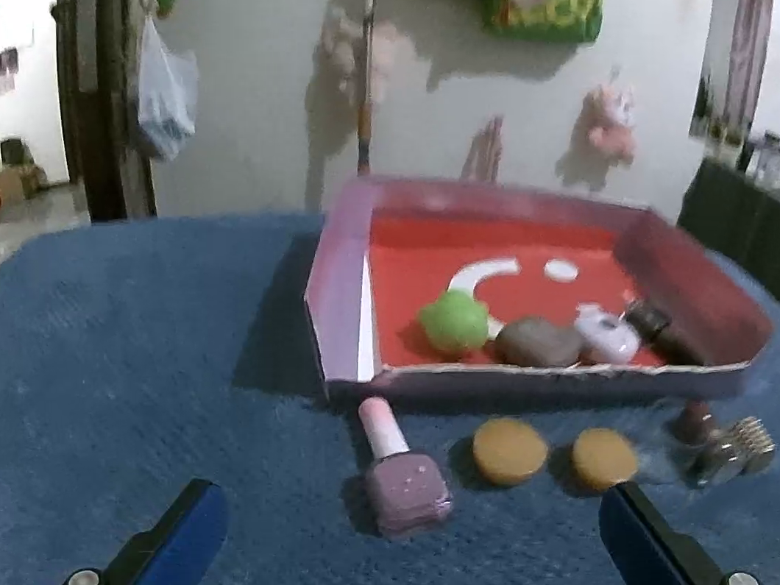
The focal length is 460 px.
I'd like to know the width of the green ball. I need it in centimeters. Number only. 4.4
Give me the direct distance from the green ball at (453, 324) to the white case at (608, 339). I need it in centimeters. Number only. 10.8
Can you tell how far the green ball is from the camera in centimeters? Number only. 27.7
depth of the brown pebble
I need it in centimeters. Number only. 28.2
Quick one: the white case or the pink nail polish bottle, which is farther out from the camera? white case
